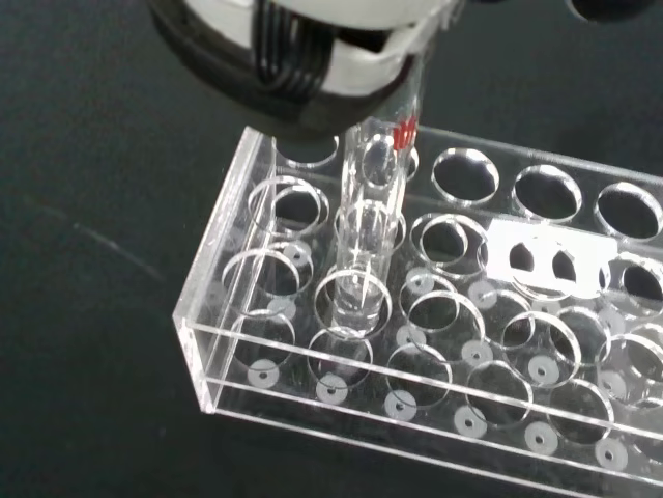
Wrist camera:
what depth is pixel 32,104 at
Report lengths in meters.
About 0.266 m from the camera.

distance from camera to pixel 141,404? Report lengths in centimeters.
The camera is 21.1 cm from pixel 141,404.

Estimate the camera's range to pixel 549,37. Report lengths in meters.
0.307 m from the camera.

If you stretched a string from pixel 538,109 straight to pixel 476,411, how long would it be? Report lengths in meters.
It's about 0.144 m.

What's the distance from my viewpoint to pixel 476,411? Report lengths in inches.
It's 8.4 in away.

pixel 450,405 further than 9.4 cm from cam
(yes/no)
yes

